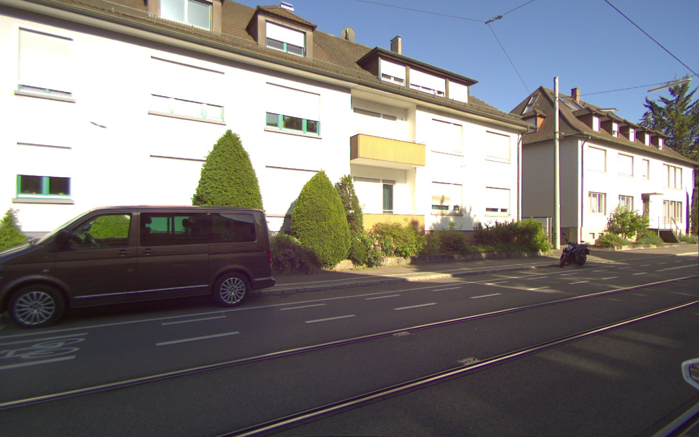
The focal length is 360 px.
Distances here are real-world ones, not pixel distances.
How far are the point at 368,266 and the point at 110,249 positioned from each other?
328 inches

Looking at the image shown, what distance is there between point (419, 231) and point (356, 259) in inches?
130

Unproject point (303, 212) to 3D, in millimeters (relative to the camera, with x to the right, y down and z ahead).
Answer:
(-1615, -281, 11920)

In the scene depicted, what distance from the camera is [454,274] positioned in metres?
11.9

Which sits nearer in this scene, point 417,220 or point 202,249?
point 202,249

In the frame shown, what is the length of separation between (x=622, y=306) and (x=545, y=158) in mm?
22381

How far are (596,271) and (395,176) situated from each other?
8.81m

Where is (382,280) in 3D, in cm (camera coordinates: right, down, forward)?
(89, 165, 1037)

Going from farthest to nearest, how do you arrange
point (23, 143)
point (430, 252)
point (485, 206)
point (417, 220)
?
point (485, 206) > point (417, 220) > point (430, 252) > point (23, 143)

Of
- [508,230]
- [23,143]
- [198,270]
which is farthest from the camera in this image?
[508,230]

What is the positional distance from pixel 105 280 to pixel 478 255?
14388 millimetres

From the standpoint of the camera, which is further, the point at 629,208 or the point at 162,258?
the point at 629,208

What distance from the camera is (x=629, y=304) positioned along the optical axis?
694 centimetres

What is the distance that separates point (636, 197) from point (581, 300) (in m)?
29.8

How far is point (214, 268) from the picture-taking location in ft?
22.7

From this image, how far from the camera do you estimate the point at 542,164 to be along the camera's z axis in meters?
26.6

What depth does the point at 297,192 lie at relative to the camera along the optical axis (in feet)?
45.7

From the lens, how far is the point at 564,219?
2523 centimetres

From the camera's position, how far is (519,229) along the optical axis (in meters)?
18.1

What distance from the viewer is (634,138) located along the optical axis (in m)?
32.8

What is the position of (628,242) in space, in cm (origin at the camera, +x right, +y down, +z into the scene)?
(1900, 143, 2462)

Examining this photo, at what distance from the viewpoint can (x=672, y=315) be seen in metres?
6.09
